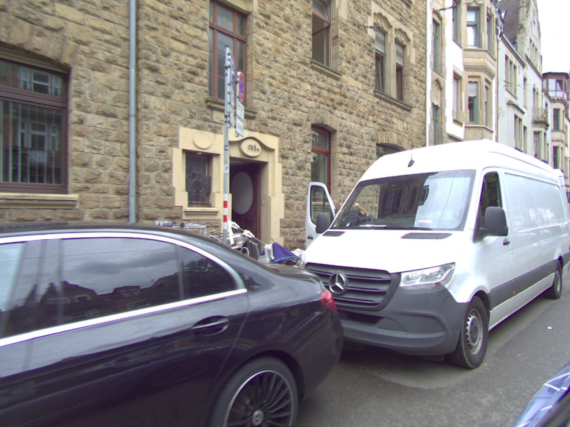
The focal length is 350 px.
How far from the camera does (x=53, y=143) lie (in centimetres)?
556

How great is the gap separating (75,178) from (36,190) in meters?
0.57

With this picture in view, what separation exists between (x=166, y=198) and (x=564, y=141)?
41.2 meters

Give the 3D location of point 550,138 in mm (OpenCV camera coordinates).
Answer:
(23873, -6558, 32818)

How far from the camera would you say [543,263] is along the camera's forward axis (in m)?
5.65

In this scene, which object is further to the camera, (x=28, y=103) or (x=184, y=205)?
(x=184, y=205)

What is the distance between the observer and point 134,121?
5802mm

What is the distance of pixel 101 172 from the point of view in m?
5.54

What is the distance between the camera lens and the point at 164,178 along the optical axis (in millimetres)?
6057

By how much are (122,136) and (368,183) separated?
4.02m

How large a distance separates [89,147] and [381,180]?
14.5 ft

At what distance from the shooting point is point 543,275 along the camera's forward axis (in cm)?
558

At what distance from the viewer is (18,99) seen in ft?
16.2

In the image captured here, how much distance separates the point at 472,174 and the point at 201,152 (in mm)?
4667

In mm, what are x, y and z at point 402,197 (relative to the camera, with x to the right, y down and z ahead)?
(1855, -248, 5672)

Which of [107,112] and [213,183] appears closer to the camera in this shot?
[107,112]

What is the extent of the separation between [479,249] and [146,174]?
16.2 ft

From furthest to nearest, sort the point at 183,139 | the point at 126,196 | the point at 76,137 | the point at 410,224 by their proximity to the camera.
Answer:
the point at 183,139 > the point at 126,196 > the point at 76,137 > the point at 410,224

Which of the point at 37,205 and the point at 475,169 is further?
the point at 37,205

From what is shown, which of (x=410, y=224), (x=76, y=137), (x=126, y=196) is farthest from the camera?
(x=126, y=196)

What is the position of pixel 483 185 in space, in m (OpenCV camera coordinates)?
(2.27, -0.31, 4.14)

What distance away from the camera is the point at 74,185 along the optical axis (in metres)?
5.25

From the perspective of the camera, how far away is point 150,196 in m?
5.90
